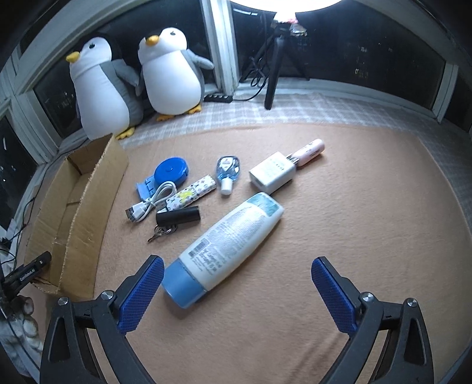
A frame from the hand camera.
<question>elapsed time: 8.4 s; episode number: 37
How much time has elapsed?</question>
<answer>The elapsed time is 8.4 s.</answer>
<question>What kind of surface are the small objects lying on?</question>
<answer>They are lying on a plain brown surface.</answer>
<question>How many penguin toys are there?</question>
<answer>Two penguins</answer>
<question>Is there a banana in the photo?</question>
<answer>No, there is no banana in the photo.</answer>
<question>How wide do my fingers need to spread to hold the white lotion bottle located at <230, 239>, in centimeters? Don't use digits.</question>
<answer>five centimetres</answer>
